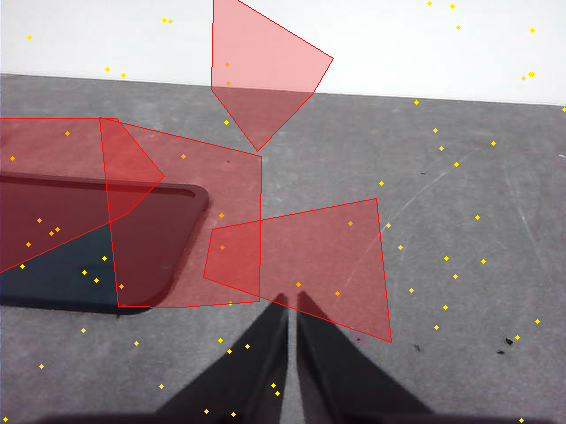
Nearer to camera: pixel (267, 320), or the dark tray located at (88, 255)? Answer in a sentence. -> Comparing pixel (267, 320) and the dark tray located at (88, 255), the smaller distance from the camera belongs to pixel (267, 320).
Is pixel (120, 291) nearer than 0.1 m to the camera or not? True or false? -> False
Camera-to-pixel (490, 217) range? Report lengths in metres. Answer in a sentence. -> Relative to the camera, pixel (490, 217) sits at a depth of 0.386 m.
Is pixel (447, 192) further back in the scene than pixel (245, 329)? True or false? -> True
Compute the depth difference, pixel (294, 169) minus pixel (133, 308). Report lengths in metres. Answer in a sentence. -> Pixel (294, 169) sits deeper in the scene than pixel (133, 308), by 0.186 m.
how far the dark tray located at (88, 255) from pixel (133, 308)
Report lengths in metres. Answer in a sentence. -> The estimated distance from pixel (133, 308) to the dark tray located at (88, 255) is 0.073 m.
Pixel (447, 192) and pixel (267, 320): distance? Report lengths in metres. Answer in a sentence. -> A string stretched from pixel (447, 192) to pixel (267, 320) would measure 0.370 m.
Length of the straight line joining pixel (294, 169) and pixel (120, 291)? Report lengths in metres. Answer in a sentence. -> Between pixel (294, 169) and pixel (120, 291), the distance is 0.238 m.
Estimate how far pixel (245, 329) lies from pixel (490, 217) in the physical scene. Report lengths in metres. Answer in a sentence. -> The real-world distance between pixel (490, 217) and pixel (245, 329) is approximately 0.265 m.
